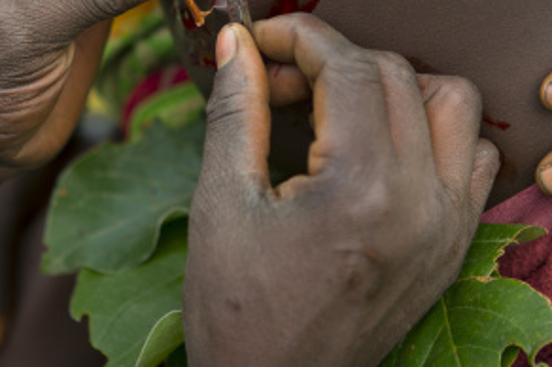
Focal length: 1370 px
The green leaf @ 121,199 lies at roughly 562 mm from the camera.
